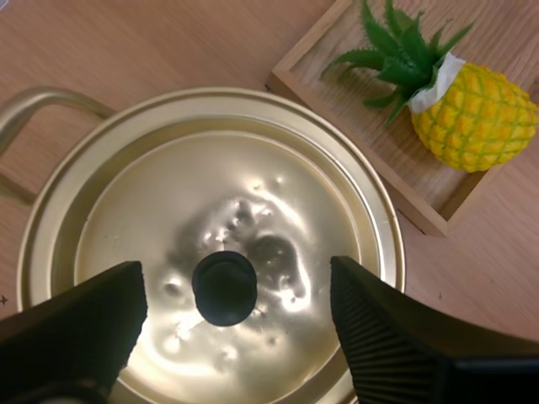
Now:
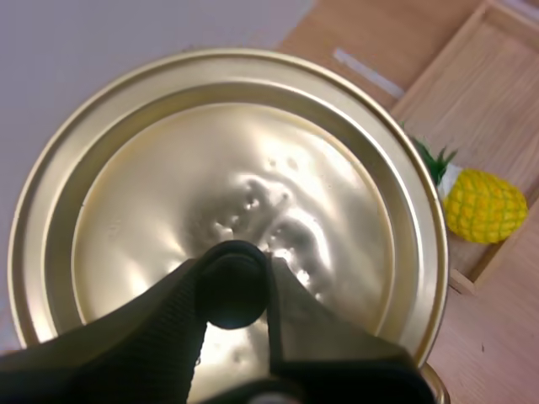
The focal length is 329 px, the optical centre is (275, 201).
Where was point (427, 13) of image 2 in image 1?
out of view
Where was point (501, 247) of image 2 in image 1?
[481, 179]
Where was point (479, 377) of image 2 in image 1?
hidden
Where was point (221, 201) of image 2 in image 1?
moved
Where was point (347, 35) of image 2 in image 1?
out of view
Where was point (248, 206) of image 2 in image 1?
moved
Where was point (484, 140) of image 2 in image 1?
[476, 36]
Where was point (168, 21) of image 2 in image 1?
out of view
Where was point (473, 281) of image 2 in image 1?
[447, 219]
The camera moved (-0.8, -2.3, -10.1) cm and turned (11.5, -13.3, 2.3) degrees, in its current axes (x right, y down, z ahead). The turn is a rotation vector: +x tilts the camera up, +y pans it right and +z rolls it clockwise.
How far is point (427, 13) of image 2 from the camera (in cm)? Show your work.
In image 1: out of view, so can't triangulate
Depth by eye ≈ 36.3 cm
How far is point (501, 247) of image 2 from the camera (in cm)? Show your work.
In image 1: (481, 179)
Lens distortion: small
With the camera's turn undone = (481, 179) rotated by (-11.5, 13.3, -2.3) degrees = (610, 236)
Parallax in x = 610 − 501 = 109 px
Pixels from centre = 610 − 275 = 335 px
Depth = (focal length × move right − pixels from centre × move ahead) ÷ parallax = (329 × (-0.8) − 335 × (-10.1)) ÷ 109 = (-263.2 − (-3383.5)) ÷ 109 = 3120.3 ÷ 109 = 28.6 cm
